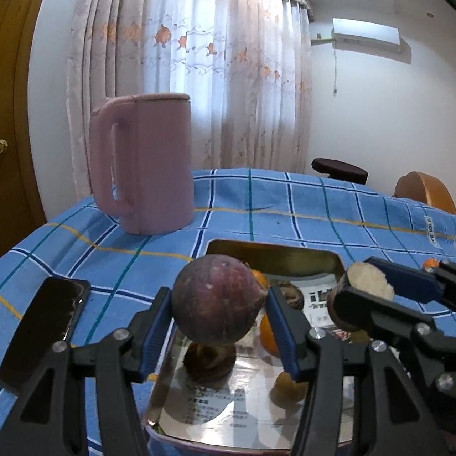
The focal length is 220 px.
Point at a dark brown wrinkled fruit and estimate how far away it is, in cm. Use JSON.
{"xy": [218, 297], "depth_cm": 9.6}
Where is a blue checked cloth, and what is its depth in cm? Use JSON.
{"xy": [349, 220], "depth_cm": 37.8}
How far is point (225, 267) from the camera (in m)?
0.11
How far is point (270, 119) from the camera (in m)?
1.58
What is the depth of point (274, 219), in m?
0.38
